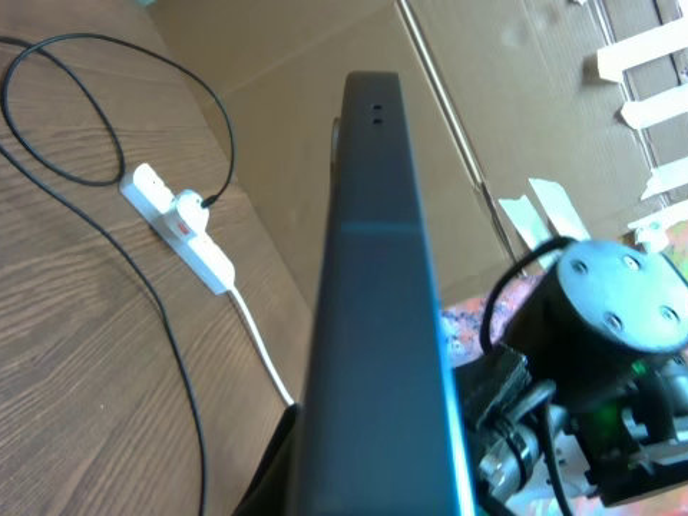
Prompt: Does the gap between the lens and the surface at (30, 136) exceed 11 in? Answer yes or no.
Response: Yes.

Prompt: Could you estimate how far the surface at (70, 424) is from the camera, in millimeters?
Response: 369 mm.

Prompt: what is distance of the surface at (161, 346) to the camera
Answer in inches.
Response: 20.2 in.

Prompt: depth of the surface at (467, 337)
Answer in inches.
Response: 40.1 in.

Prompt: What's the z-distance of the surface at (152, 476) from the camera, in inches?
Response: 16.6 in.

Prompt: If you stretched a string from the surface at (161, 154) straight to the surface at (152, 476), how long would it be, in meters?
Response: 0.463 m.

